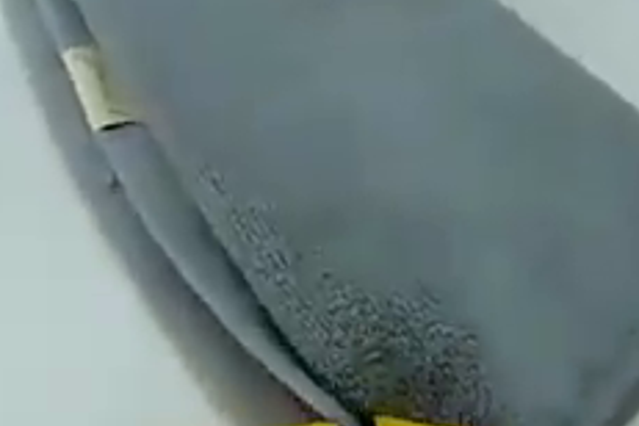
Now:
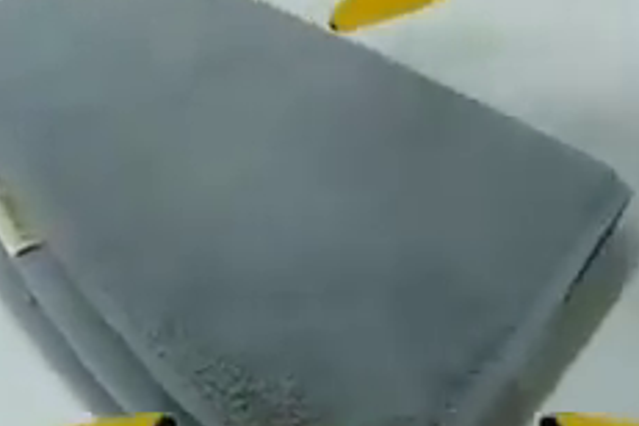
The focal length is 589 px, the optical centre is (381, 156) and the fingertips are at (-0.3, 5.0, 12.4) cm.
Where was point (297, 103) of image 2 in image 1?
[421, 40]
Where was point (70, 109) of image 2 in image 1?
out of view
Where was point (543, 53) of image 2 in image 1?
out of view
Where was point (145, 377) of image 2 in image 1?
[245, 298]
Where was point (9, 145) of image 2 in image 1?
[113, 11]
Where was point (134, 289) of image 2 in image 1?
[246, 190]
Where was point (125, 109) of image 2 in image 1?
[249, 3]
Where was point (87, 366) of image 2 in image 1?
[173, 263]
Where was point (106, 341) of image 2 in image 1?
[200, 241]
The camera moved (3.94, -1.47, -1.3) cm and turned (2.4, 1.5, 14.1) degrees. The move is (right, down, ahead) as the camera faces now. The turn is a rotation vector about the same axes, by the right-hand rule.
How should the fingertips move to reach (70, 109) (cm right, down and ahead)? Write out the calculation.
In image 1: out of view, so can't triangulate
Estimated depth ≈ 22.2 cm
Right of the camera ≈ -13.0 cm
Down from the camera ≈ -2.0 cm
Offset = (right, down, depth) − fingertips = (-13.0, -2.0, 22.2) − (-0.3, 5.0, 12.4) = (-12.7, -7.0, 9.8) cm
Would closing now pinch that exact spot? no
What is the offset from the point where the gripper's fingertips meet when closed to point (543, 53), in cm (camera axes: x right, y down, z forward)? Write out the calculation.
In image 1: out of view, so can't triangulate
Estimated depth ≈ 33.9 cm
Right of the camera ≈ 9.7 cm
Down from the camera ≈ -6.1 cm
Offset = (right, down, depth) − fingertips = (9.7, -6.1, 33.9) − (-0.3, 5.0, 12.4) = (10.0, -11.1, 21.5) cm
Would closing now pinch that exact spot? no
